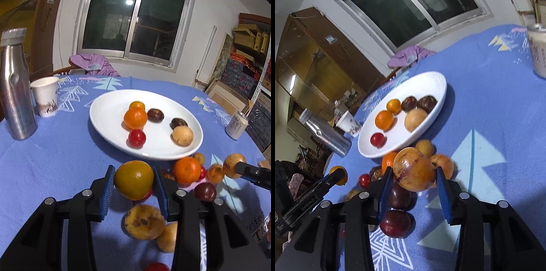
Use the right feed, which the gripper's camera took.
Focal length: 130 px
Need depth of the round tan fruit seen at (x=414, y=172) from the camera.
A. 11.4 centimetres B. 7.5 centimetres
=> A
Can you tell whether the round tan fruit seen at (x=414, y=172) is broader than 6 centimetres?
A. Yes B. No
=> B
